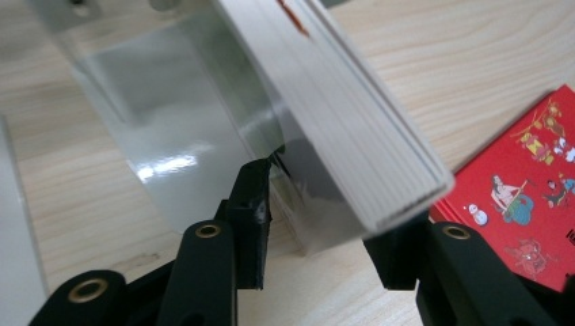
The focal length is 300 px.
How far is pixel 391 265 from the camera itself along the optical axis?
7.8 centimetres

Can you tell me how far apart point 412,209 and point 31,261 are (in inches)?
6.93

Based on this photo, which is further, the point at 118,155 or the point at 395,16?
the point at 395,16

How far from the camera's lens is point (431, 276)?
0.071m

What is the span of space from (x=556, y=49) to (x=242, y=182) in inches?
13.37

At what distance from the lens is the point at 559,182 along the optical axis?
0.656 feet

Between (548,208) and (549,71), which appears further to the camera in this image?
(549,71)

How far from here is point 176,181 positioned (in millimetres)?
169

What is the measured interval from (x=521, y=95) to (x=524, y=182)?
89 millimetres

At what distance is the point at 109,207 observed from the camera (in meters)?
0.159

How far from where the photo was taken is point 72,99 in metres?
0.179

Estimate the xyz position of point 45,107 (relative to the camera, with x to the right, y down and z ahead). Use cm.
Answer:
(-14.5, -3.3, 17.5)

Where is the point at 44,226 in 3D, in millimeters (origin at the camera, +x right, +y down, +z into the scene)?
(-126, 32, 151)

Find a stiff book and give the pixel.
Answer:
[339,116]

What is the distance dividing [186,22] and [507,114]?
9.93 inches

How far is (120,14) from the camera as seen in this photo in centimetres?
20.9

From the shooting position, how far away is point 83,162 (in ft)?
0.544

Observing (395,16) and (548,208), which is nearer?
(548,208)
